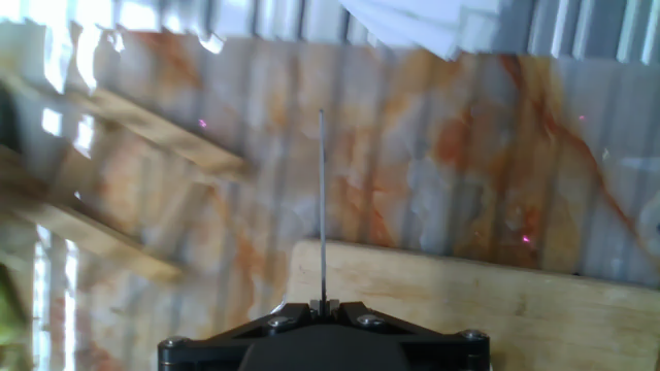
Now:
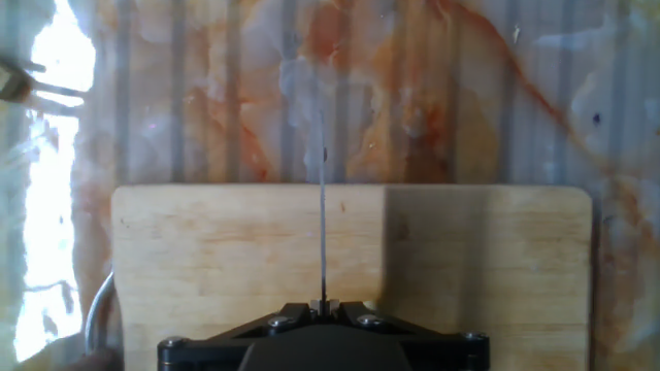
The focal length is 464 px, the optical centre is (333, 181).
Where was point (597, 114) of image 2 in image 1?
[659, 224]
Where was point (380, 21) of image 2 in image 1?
[495, 135]
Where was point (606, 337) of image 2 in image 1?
out of view
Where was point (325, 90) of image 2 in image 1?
[444, 186]
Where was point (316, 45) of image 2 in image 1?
[441, 150]
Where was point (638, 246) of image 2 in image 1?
out of view
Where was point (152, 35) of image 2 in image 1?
[309, 131]
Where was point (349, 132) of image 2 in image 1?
[460, 221]
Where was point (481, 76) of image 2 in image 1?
[572, 186]
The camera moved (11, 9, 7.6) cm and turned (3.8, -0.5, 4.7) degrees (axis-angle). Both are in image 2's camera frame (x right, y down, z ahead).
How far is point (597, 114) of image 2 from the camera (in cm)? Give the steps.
In image 1: (659, 224)
Lens distortion: small
Corrected for the turn = (659, 224) rotated by (-3.8, 0.5, -4.7) degrees = (671, 228)
Shift in y = 228 - 114 = 114 px
Pixels from centre = 228 - 181 = 47 px
Depth = (focal length · move down - pixels from centre · move ahead) / shift = (464 · 9 - 47 · 7.6) / 114 = (4176 - 357.2) / 114 = 3818.8 / 114 = 33.5 cm
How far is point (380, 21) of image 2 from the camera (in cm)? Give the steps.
In image 1: (495, 135)
Lens distortion: small
Corrected for the turn = (495, 135) rotated by (-3.8, 0.5, -4.7) degrees = (496, 153)
Shift in y = 153 - 21 = 132 px
Pixels from centre = 153 - 181 = -28 px
Depth = (focal length · move down - pixels from centre · move ahead) / shift = (464 · 9 - (-28) · 7.6) / 132 = (4176 - (-212.8)) / 132 = 4388.8 / 132 = 33.2 cm
